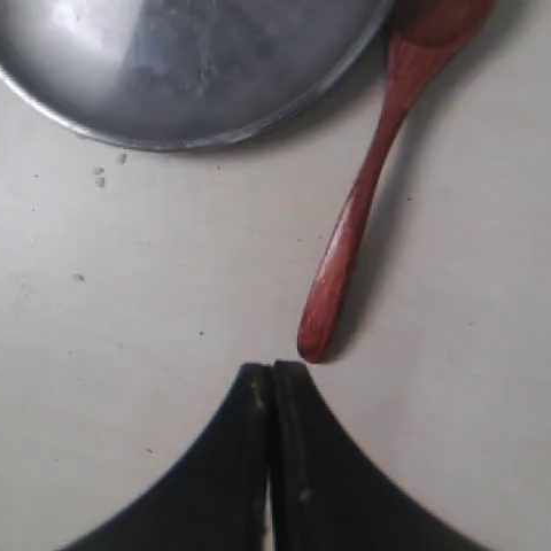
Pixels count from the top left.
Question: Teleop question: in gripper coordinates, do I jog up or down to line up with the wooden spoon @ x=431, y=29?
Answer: up

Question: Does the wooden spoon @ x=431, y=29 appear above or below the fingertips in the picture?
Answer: Above

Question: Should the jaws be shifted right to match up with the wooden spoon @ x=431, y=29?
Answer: Yep

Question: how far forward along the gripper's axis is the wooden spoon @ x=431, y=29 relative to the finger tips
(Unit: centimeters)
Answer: 12.5

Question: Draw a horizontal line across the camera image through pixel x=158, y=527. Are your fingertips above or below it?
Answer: Above

